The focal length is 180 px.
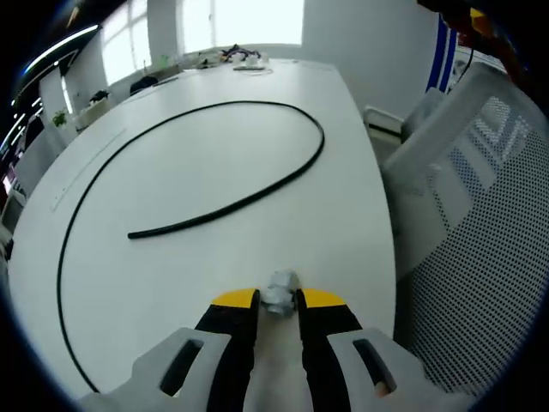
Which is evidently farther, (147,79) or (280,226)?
(147,79)

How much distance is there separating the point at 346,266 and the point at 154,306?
160 mm

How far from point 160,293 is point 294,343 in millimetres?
109

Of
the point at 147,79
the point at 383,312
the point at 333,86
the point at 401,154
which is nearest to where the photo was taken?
the point at 383,312

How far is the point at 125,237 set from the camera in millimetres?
139

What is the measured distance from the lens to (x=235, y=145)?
238 millimetres

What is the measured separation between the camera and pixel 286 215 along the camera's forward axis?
166 mm

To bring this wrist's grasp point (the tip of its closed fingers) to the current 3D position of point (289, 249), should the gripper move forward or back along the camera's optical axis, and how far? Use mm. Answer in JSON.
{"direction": "forward", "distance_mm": 29}

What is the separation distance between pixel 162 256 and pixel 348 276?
0.158m

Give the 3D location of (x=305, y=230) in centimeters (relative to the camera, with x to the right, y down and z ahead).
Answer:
(2.5, 2.0, 15.6)

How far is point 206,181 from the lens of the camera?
0.191 metres

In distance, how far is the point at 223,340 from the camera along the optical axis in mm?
54

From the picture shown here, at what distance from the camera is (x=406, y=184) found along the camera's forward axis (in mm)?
185

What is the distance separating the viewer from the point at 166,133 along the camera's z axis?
0.272m

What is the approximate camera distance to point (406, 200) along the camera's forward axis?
181 mm

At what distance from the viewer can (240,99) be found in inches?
14.84

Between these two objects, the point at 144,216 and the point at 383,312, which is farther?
the point at 144,216

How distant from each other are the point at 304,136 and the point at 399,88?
2.209 meters

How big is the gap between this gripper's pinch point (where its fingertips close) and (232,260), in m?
0.047

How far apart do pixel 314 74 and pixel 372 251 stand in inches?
35.08

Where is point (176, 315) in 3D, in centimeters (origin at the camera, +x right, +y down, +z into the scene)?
(-7.6, 8.1, 10.3)

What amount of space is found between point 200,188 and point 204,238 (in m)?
0.063

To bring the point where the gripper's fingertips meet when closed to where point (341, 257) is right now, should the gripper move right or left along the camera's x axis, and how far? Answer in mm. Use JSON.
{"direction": "right", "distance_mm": 50}

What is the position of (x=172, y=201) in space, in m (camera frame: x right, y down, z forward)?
(-0.112, -0.007, 0.172)

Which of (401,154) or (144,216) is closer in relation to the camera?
(144,216)

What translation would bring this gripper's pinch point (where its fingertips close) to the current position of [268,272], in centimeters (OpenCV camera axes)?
(-1.1, -0.9, 1.6)

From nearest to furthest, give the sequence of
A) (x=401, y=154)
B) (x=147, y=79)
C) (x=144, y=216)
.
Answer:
(x=144, y=216) → (x=401, y=154) → (x=147, y=79)
